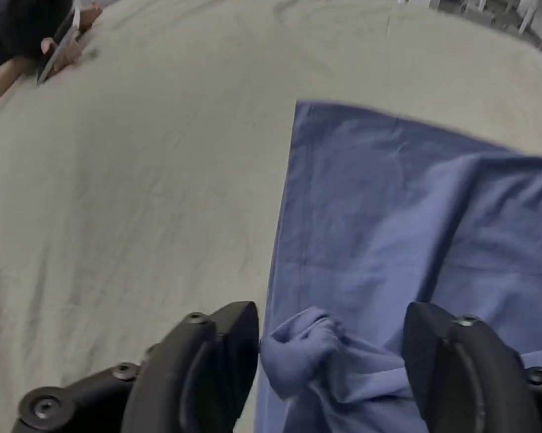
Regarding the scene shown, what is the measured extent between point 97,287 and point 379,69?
38.8 centimetres

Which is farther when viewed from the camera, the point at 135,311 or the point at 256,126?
the point at 256,126

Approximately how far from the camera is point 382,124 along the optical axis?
25.3 cm

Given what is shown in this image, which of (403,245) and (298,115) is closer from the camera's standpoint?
(403,245)

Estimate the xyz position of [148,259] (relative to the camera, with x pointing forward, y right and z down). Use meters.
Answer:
(0.191, -0.088, 0.031)

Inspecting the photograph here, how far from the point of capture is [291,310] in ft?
0.547

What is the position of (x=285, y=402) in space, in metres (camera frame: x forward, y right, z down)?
(0.143, 0.003, 0.109)

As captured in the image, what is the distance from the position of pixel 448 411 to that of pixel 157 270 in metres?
0.181

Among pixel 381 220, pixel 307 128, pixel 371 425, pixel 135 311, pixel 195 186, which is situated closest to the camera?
pixel 371 425

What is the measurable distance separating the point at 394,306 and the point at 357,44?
0.384 meters

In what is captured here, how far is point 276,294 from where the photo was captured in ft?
0.568

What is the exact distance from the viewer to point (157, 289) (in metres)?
0.178

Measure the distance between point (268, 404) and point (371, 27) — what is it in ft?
1.823

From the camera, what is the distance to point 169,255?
0.191m

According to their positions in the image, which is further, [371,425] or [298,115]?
[298,115]

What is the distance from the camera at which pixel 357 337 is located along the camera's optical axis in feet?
0.508

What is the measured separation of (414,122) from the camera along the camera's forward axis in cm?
25.4

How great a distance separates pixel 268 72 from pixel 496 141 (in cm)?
28.8

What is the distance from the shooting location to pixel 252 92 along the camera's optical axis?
29.0cm

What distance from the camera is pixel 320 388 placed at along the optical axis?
0.143 metres

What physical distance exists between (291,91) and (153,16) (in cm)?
46.3

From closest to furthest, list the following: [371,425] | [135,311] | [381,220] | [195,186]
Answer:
1. [371,425]
2. [135,311]
3. [381,220]
4. [195,186]

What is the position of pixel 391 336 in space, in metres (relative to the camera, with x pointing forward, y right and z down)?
(0.151, 0.069, 0.076)
